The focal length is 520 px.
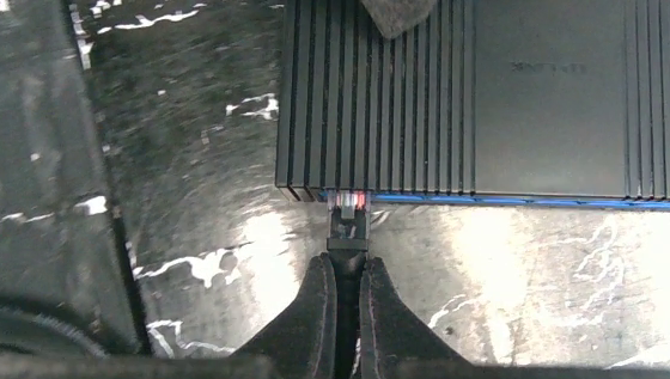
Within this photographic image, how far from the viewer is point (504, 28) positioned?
13.5 cm

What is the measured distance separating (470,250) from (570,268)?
3.1 centimetres

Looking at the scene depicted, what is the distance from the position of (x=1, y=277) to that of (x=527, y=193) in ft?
0.541

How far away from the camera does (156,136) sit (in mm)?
168

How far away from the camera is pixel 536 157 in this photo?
0.426 ft

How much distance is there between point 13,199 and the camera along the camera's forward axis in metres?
0.173

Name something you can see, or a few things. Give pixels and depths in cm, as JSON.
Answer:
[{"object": "plug", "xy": [346, 224], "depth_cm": 13.9}, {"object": "ribbed black box", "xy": [566, 66], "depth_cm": 13.2}]

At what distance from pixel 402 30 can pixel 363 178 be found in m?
0.039

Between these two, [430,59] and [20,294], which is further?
[20,294]

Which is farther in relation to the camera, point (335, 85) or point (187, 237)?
point (187, 237)

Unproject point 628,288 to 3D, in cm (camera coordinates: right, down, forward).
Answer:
(9.1, 3.1, 15.5)

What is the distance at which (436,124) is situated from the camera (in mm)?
134

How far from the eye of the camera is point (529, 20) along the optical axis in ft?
0.442

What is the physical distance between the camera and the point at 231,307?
0.164 m

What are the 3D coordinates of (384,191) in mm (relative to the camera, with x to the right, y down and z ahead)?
(13, 1, 135)

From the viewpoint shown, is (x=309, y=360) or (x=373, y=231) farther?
(x=373, y=231)

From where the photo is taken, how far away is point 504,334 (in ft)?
0.517

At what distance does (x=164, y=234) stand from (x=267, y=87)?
0.057 metres
